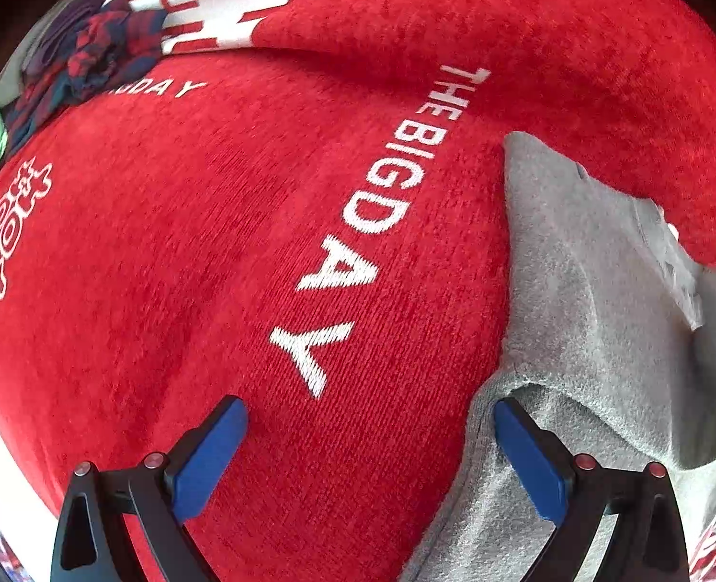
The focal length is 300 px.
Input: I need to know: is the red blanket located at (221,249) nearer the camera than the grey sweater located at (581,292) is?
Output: Nope.
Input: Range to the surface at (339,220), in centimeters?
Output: Approximately 14.5 centimeters.
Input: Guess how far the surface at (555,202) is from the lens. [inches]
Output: It's roughly 5.5 inches from the lens.
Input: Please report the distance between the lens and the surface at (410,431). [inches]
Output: 4.3 inches or so.
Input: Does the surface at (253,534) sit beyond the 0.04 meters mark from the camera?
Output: Yep.
